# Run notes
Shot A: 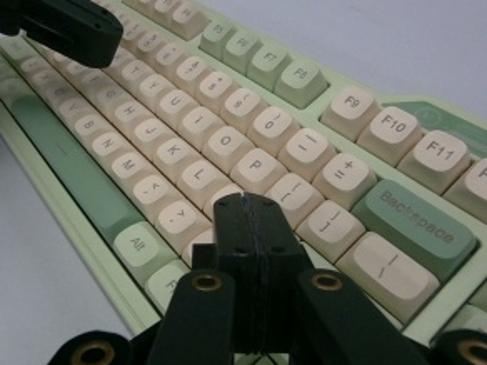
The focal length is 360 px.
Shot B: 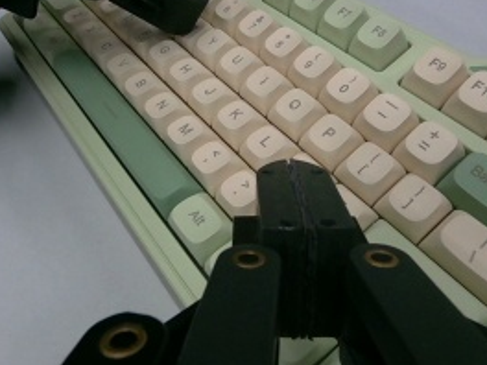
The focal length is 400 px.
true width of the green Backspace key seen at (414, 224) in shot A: 18 millimetres
